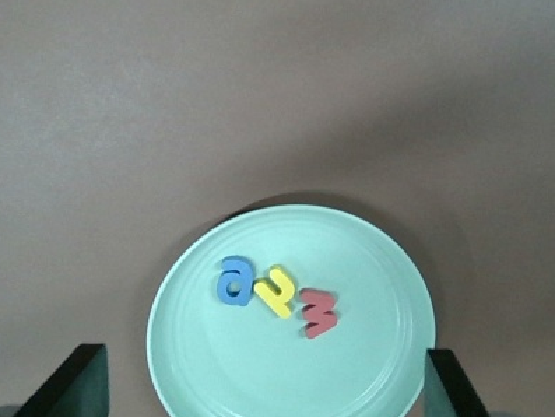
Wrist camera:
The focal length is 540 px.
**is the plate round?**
yes, it's round

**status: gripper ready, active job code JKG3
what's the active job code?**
it's JKG3

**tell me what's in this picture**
three colorful toy letters sit on a round, pale teal plate on a plain grayish-brown surface, with dark gripper fingers at the bottom edges.

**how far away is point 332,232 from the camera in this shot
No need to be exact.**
~0.38 m

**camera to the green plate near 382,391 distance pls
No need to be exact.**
~0.41 m

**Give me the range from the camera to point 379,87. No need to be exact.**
~0.36 m

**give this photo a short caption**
colorful letters on a mint plate.

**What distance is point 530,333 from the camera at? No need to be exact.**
~0.41 m

